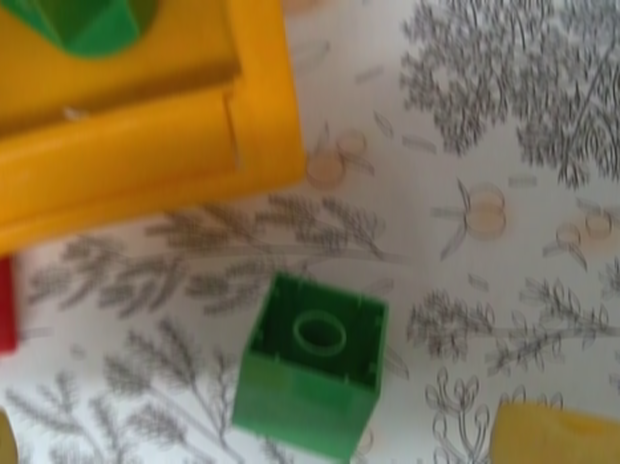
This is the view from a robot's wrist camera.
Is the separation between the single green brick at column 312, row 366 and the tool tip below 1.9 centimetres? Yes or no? No.
